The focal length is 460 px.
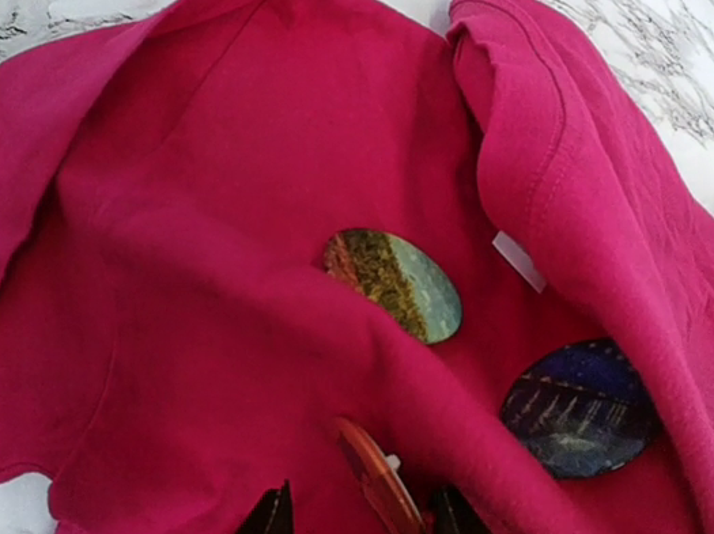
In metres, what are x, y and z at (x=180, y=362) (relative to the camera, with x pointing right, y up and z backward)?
(-0.051, -0.027, -0.124)

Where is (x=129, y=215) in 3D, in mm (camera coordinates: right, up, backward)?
(-64, 15, -118)

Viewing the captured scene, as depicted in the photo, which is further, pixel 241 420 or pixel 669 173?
pixel 669 173

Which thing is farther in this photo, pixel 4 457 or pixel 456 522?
pixel 4 457

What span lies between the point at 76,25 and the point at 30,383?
0.397ft

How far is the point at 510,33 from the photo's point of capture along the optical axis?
14.1 cm

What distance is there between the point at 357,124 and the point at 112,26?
9.3 centimetres

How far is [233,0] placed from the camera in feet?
0.442

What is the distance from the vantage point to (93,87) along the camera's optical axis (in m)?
0.112

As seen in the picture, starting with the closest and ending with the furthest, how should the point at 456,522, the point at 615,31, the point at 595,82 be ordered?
1. the point at 456,522
2. the point at 595,82
3. the point at 615,31

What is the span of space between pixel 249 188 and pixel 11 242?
0.074 meters

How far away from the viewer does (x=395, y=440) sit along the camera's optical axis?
9.9cm

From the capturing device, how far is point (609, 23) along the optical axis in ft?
0.745

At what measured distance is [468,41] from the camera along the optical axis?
0.497 ft

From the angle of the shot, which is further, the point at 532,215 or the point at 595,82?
the point at 595,82

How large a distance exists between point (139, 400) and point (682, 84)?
0.364 metres

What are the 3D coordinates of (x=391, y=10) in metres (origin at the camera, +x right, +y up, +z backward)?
(0.013, 0.098, -0.157)

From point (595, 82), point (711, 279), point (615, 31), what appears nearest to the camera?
point (595, 82)

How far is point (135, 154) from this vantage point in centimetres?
12.2

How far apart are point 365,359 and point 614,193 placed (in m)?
0.077

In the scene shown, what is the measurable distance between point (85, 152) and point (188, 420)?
84 mm

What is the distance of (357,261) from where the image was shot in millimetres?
131

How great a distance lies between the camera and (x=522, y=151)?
11.2cm
